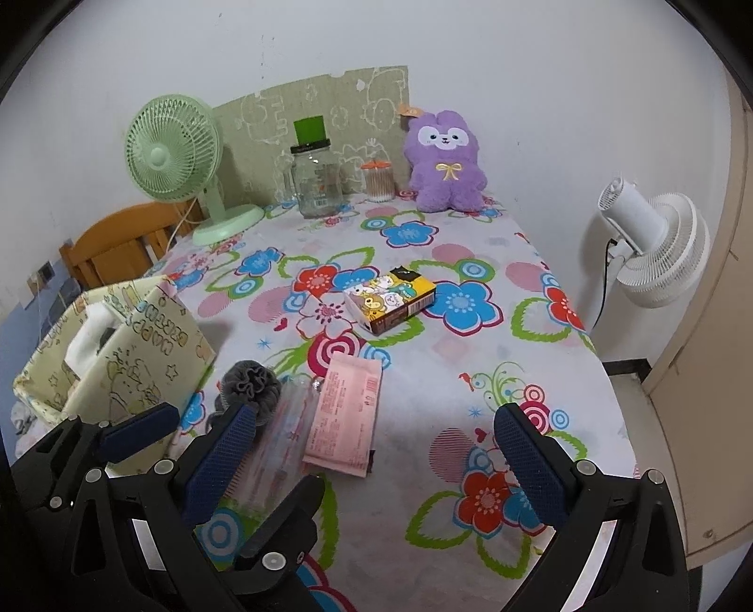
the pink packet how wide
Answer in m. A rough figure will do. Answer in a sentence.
It measures about 0.04 metres.
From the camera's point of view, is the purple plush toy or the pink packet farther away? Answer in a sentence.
The purple plush toy is the more distant one.
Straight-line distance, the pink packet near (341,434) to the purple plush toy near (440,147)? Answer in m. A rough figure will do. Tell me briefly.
Around 0.46 metres, point to point.
